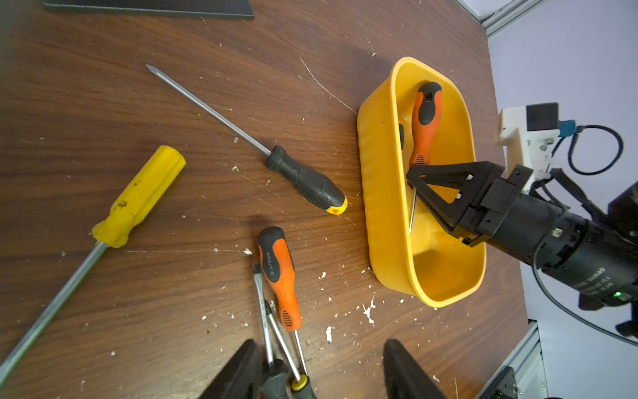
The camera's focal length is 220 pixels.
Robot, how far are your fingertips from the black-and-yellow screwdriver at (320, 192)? 134 mm, roughly.
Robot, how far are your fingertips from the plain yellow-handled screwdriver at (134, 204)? 136 mm, roughly.
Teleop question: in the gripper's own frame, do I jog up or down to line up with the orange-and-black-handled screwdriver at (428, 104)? You'd move up.
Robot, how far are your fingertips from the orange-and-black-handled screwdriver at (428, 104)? 265 mm, roughly.
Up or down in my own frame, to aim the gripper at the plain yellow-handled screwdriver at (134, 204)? It's up in the gripper's frame.
